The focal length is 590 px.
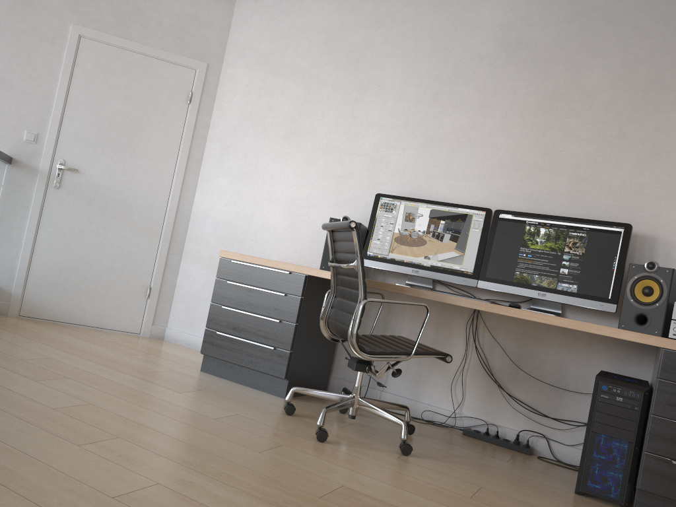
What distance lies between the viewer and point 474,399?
11.0 ft

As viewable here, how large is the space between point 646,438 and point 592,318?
2.63ft

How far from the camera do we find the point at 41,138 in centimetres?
416

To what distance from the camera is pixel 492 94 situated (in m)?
3.53

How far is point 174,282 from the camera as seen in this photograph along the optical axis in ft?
14.6

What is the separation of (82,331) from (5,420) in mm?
2141

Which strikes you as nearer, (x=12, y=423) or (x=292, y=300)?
(x=12, y=423)

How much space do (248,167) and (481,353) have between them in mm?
2121

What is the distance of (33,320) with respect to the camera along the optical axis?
4.15 metres

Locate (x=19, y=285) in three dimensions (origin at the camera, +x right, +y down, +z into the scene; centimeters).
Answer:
(-225, 23, 413)

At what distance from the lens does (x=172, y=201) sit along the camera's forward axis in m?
4.43

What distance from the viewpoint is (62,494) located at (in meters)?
1.60

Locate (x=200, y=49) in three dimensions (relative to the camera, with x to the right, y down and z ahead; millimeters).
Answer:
(-1052, -1556, 4474)

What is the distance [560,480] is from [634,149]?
5.75 feet

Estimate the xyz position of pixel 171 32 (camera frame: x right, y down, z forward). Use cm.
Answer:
(-125, -167, 441)

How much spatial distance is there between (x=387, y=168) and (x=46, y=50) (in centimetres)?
258

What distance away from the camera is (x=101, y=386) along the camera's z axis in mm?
2773

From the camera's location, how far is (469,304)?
2833 millimetres

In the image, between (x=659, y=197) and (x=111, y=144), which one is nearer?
(x=659, y=197)

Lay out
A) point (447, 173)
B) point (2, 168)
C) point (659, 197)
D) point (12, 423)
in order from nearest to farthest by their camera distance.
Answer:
1. point (12, 423)
2. point (659, 197)
3. point (447, 173)
4. point (2, 168)

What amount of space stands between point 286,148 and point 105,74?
1.45 metres

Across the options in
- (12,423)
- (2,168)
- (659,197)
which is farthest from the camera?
(2,168)

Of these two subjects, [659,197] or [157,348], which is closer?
[659,197]
